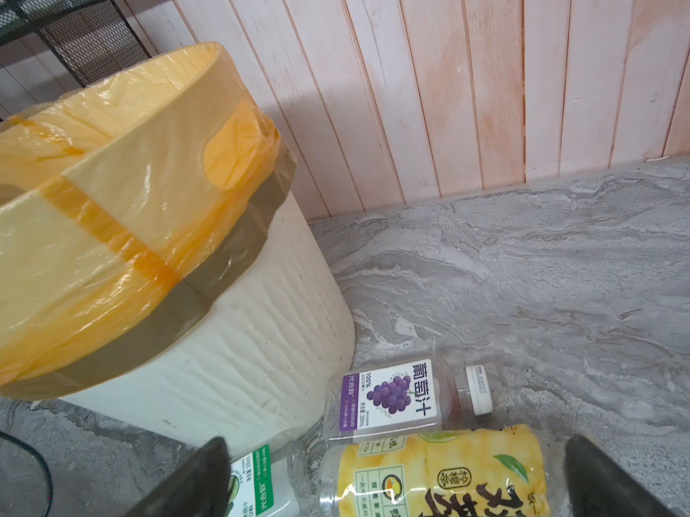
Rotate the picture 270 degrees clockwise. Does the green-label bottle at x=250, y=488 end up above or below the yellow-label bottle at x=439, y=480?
below
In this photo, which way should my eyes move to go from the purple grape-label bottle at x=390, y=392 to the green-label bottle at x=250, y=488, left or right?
left
